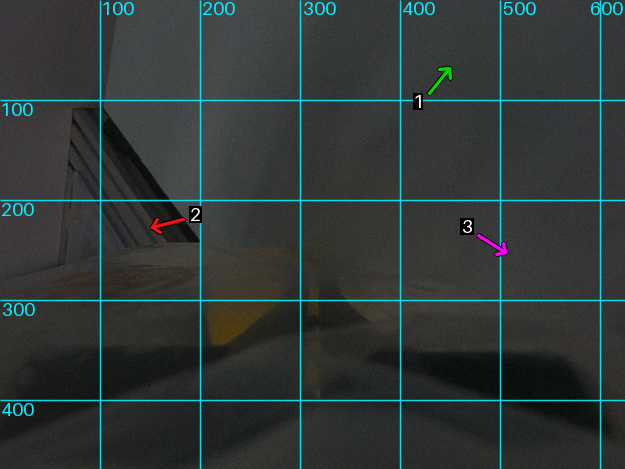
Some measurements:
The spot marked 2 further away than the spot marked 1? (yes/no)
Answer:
yes
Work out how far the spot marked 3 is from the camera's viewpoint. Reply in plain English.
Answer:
Close to 16.2 cm.
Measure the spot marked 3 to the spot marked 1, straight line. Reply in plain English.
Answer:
Around 8.1 cm, point to point.
